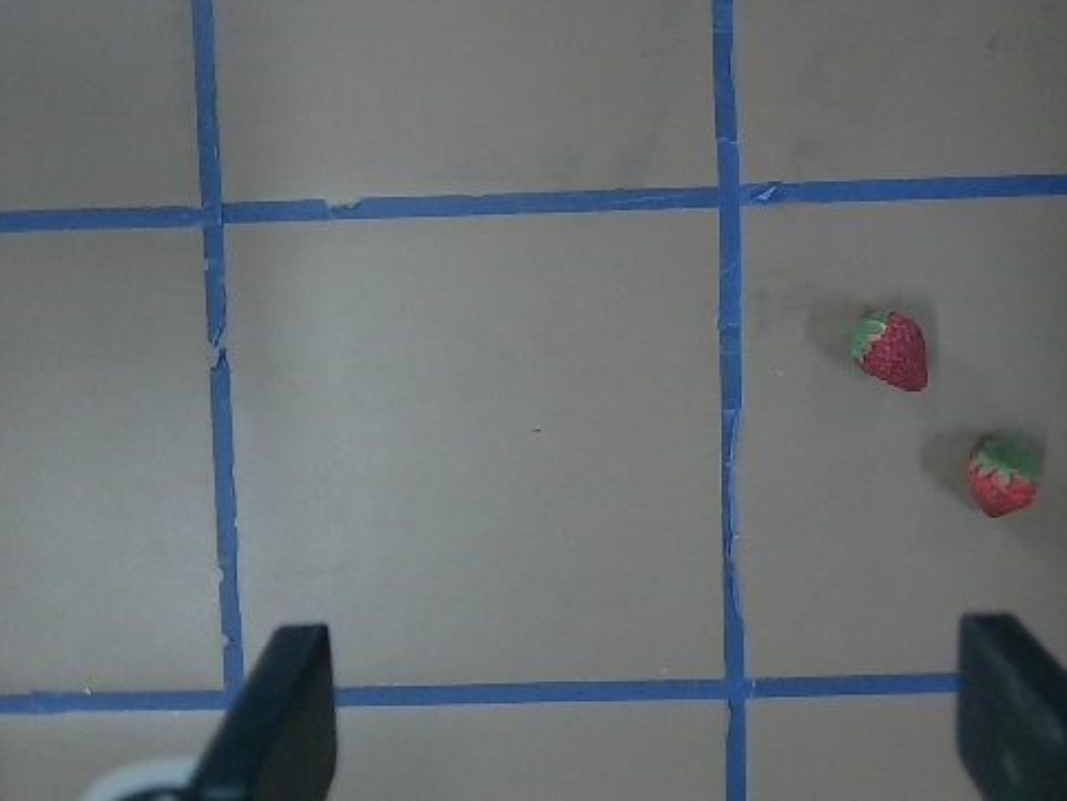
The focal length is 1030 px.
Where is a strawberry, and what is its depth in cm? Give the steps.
Location: (891, 348)
Edges: (851, 350), (924, 350)
Apparent size = 924 - 851 = 73 px
Real size ≈ 3.2 cm
Depth = focal length × real size / apparent size = 1030 × 3.2 / 73 = 45.2 cm
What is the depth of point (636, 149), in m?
0.480
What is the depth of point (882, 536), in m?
0.488
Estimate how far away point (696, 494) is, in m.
0.488
